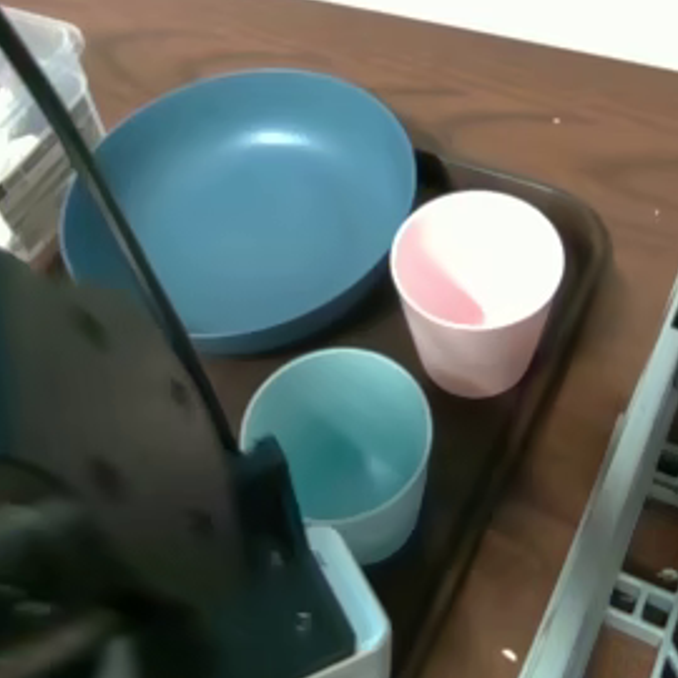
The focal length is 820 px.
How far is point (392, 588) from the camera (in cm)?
36.5
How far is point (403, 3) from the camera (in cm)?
59.8
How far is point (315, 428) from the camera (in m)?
0.36
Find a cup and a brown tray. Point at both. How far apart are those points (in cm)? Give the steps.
Cup: at (475, 262), depth ≈ 39.3 cm
Brown tray: at (480, 428), depth ≈ 40.4 cm
Offset across the image ≈ 8.1 cm
Depth offset = 40.4 − 39.3 = 1.1 cm
Straight-line distance = √(offset across the image² + depth offset²) = √(8.1² + 1.1²) = 8.2 cm
